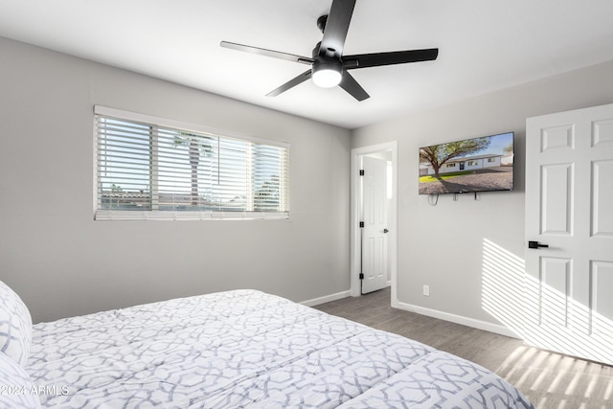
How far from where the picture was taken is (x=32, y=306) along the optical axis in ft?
7.71

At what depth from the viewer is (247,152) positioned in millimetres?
3645

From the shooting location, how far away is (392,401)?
0.98 metres

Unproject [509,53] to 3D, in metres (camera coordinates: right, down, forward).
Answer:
(1.58, -1.18, 2.51)

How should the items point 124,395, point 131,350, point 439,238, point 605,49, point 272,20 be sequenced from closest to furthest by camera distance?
1. point 124,395
2. point 131,350
3. point 272,20
4. point 605,49
5. point 439,238

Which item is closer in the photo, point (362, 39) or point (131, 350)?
point (131, 350)

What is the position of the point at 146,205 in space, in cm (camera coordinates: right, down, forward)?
(-145, 1, 292)

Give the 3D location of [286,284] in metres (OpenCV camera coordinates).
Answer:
(-0.24, 0.98, 3.92)

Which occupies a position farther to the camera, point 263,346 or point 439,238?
point 439,238

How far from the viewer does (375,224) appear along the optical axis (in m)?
5.06

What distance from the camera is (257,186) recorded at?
373cm

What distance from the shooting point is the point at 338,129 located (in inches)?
180

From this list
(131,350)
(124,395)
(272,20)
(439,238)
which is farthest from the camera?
(439,238)

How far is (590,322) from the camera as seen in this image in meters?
2.60

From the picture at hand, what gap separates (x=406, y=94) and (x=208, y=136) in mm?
2098

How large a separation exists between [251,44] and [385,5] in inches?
39.4

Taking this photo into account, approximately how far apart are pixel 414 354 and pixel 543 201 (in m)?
2.35

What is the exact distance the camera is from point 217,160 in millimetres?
3393

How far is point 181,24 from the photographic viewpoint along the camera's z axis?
2141 millimetres

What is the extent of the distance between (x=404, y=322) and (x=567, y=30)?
2.97 meters

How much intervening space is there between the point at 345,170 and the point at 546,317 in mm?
2824

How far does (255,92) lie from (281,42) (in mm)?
992

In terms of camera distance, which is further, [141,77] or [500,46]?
[141,77]
